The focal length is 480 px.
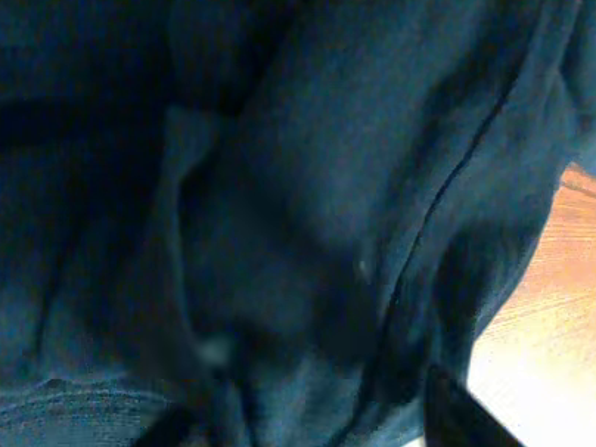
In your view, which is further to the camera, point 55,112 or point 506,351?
point 506,351

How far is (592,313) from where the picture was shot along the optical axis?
35.3cm

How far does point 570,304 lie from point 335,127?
290 mm

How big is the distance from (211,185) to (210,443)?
0.04 metres

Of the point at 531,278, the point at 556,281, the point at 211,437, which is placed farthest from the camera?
the point at 556,281

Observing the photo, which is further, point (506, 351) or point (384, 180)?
point (506, 351)

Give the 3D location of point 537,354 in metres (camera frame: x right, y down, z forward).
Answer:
(0.155, 0.085, 0.299)

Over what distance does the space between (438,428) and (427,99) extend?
6.5 centimetres

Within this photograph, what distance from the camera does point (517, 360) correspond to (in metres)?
0.28

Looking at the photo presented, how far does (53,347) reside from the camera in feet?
0.29

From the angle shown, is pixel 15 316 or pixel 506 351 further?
pixel 506 351

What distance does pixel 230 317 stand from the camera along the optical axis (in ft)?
0.29

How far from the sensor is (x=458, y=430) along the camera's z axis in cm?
6.7

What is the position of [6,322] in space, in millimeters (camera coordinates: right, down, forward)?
(-49, 17, 84)

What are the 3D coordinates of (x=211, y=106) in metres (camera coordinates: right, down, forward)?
(-0.017, -0.023, 0.098)

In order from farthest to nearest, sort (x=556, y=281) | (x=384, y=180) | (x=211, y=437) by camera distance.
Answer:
(x=556, y=281), (x=384, y=180), (x=211, y=437)

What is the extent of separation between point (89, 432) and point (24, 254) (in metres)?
0.05

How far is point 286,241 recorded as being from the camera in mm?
90

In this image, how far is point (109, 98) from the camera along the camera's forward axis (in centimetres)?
9.0

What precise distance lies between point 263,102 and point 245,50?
0.69 inches

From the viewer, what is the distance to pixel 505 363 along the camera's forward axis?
0.27 m

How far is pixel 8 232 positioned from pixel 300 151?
5.1cm

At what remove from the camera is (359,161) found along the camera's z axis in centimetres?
9.5
